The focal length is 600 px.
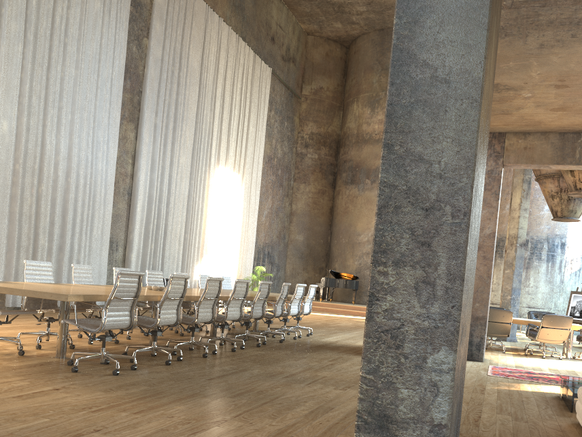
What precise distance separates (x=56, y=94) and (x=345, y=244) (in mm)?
15195

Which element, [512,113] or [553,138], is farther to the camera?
[553,138]

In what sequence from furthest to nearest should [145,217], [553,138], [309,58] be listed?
1. [309,58]
2. [145,217]
3. [553,138]

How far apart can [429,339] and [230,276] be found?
57.5 ft

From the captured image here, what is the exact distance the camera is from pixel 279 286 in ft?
82.1

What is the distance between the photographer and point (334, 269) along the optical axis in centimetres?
2562

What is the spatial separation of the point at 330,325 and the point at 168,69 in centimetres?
783

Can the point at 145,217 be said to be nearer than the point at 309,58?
Yes

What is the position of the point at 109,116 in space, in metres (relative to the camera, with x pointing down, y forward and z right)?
(-2.28, 13.76, -4.10)

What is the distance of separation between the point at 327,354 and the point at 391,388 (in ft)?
20.5

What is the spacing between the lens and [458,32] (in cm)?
294

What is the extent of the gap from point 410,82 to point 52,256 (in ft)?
34.8

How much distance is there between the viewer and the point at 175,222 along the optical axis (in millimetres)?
16567

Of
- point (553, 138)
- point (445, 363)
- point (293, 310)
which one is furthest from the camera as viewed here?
point (293, 310)

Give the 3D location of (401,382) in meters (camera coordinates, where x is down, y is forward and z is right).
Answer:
(0.78, 2.81, 0.53)

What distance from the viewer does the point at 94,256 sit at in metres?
13.4

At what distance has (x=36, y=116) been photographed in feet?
38.2

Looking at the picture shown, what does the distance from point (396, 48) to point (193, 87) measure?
1489 centimetres

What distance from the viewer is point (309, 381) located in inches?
249

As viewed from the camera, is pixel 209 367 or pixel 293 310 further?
pixel 293 310

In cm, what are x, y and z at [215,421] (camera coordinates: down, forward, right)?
(147, 422, -55)

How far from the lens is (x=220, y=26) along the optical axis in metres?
18.7

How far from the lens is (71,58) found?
12.6 metres
